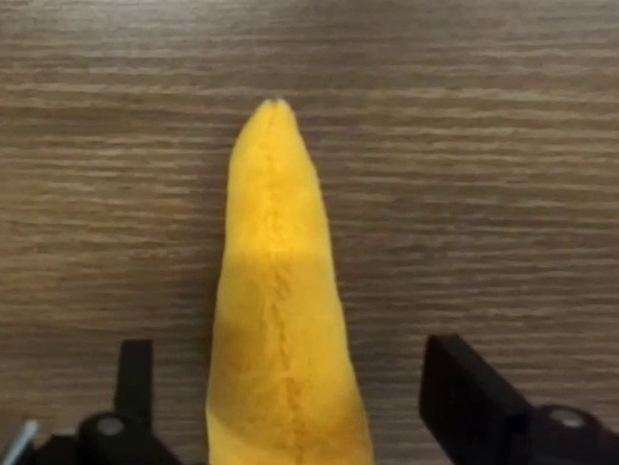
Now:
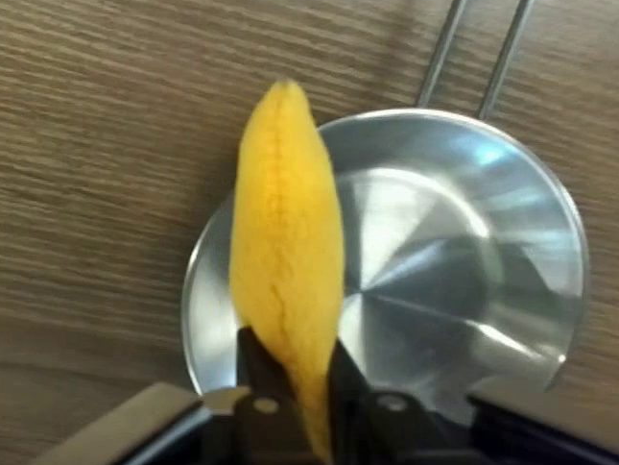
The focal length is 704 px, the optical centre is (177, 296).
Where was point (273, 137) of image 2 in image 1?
moved
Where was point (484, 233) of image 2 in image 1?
out of view
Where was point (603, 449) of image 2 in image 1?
on the gripper
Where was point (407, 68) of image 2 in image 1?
out of view
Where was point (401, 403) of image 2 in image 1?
on the gripper
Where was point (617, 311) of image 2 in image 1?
out of view
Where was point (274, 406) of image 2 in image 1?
on the gripper
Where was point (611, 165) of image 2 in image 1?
out of view
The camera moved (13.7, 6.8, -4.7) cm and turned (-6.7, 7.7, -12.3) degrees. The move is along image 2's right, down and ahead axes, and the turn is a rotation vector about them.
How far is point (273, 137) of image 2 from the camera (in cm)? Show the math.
Same point in image 1: it moved, so can't triangulate
Depth ≈ 16.1 cm
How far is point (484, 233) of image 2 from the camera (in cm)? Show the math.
Same point in image 1: out of view, so can't triangulate
Depth ≈ 24.3 cm
